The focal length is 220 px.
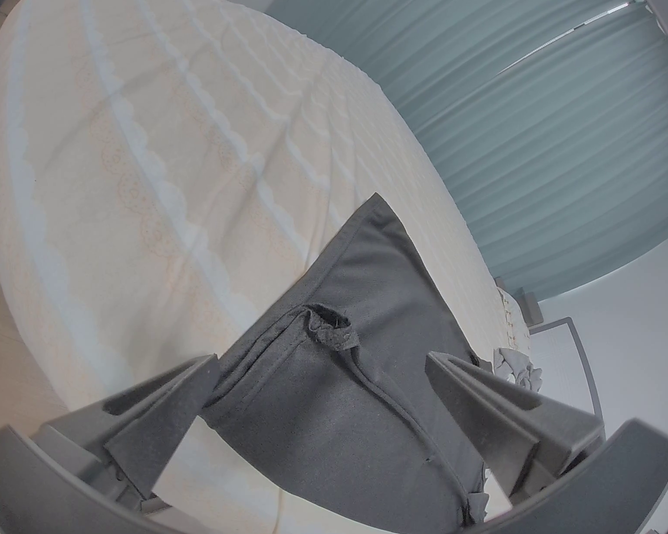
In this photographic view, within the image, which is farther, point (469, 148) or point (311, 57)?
point (469, 148)

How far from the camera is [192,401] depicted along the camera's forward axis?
2.82 inches

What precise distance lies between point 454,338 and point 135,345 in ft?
1.41

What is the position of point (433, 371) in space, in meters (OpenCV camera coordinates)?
(0.044, 0.046, 0.091)

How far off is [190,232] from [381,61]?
1.74 metres

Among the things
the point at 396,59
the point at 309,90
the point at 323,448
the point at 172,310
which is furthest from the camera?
the point at 396,59

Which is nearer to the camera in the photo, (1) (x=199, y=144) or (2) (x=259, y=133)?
(1) (x=199, y=144)

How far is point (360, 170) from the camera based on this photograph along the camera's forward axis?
1.073ft

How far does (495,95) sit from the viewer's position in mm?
983

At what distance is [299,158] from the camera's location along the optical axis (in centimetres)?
22.3

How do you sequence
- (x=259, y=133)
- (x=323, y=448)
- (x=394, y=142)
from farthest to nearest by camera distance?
1. (x=394, y=142)
2. (x=259, y=133)
3. (x=323, y=448)

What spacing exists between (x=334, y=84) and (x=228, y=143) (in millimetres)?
426

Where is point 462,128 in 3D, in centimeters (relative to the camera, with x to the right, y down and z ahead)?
(84.0, -86.8, 118.5)

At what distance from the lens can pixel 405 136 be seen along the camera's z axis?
0.80 meters

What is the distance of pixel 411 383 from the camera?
0.748ft

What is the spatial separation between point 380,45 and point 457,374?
1.83 meters

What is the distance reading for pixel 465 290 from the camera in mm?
575

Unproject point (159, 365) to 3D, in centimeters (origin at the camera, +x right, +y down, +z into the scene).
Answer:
(-8.4, 5.0, 8.8)

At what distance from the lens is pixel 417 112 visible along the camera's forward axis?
1247mm

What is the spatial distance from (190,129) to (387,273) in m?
0.24

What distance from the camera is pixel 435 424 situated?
9.43 inches

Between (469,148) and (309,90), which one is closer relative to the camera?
(309,90)

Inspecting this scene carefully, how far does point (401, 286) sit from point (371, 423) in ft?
0.53
